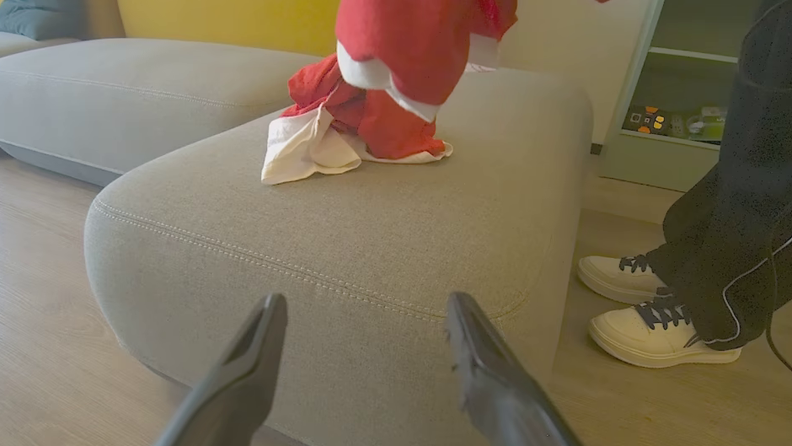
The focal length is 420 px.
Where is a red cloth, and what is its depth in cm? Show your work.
Position in the image: (394, 131)
Endpoints: (291, 78), (443, 143)
Size in the image = sqrt((443 - 291)^2 + (143 - 78)^2) = 165 px
Actual size ≈ 19.2 cm
Depth = focal length * actual size / size in the image = 420 * 19.2 / 165 = 48.9 cm
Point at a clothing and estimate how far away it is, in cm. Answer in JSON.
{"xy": [788, 193], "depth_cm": 53.4}
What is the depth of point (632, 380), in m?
0.730
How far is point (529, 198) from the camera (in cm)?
47.4
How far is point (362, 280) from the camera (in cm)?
36.3
